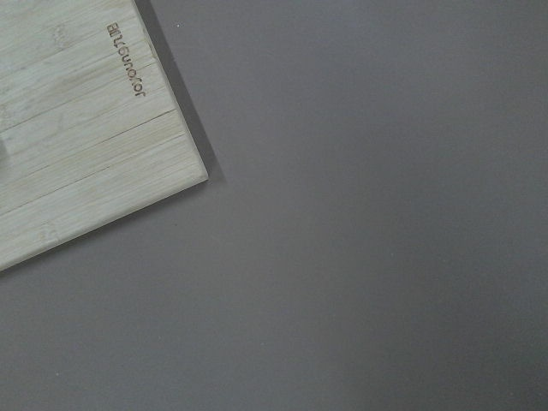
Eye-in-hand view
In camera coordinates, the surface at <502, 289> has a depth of 341 millimetres.
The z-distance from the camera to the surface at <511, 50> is 346 millimetres.
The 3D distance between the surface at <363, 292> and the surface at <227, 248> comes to 125 millimetres.
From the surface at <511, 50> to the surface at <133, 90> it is 331 millimetres.
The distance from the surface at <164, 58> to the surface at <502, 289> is 360 millimetres.
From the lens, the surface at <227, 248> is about 354 millimetres away.
